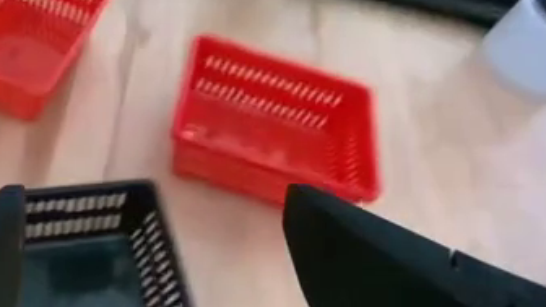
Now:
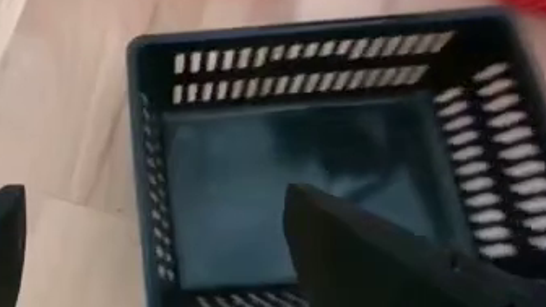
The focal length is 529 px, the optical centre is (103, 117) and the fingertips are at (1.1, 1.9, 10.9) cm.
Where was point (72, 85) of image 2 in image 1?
out of view
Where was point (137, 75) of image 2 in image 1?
out of view
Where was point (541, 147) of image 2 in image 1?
[170, 261]
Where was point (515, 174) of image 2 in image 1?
[163, 281]
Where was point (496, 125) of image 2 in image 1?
[153, 251]
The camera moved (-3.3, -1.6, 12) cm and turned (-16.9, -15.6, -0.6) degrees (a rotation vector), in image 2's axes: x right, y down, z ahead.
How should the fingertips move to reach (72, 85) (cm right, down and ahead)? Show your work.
Match in image 1: out of view, so can't triangulate
Depth by eye ≈ 26.5 cm
Right of the camera = (x − centre x) × depth / focal length = (72 − 103) × 26.5 / 529 = -1.6 cm
Down from the camera = (y − centre y) × depth / focal length = (85 − 117) × 26.5 / 529 = -1.6 cm
From the fingertips = (right, down, depth) − fingertips = (-1.6, -1.6, 26.5) − (1.1, 1.9, 10.9) = (-2.7, -3.5, 15.6) cm
Between the fingers? no
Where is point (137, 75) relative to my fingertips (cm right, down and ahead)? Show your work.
Match in image 1: out of view, so can't triangulate
Depth by eye ≈ 20.5 cm
Right of the camera = (x − centre x) × depth / focal length = (137 − 103) × 20.5 / 529 = 1.3 cm
Down from the camera = (y − centre y) × depth / focal length = (75 − 117) × 20.5 / 529 = -1.6 cm
From the fingertips = (right, down, depth) − fingertips = (1.3, -1.6, 20.5) − (1.1, 1.9, 10.9) = (0.2, -3.5, 9.6) cm
Between the fingers? no
